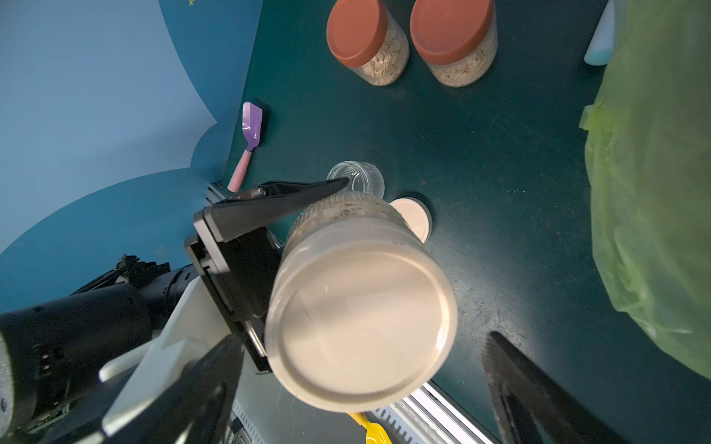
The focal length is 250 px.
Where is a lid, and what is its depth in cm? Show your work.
Pixel: (450, 25)
Opposite edges: (410, 32), (487, 32)
Span in pixels = 487 − 410 = 77 px
True span ≈ 7.6 cm
Distance = focal length × true span ÷ span in pixels = 250 × 7.6 ÷ 77 = 24.7 cm
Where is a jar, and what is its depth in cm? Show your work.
Pixel: (369, 45)
Opposite edges: (338, 60), (394, 20)
Span in pixels = √((394 − 338)² + (60 − 20)²) = 69 px
True span ≈ 8.6 cm
Distance = focal length × true span ÷ span in pixels = 250 × 8.6 ÷ 69 = 31.2 cm
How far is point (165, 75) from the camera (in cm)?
51.7
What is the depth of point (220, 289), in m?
0.154
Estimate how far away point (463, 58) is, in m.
0.271
